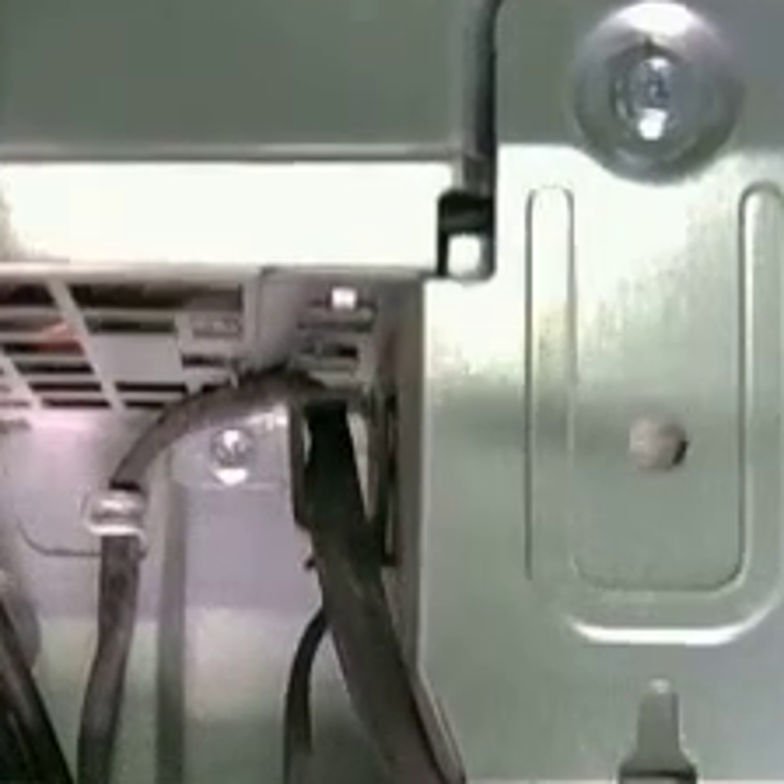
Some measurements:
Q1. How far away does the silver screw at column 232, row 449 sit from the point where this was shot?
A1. About 23.3 centimetres from the camera.

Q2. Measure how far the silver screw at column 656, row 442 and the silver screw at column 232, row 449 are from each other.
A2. About 10.2 centimetres, straight-line.

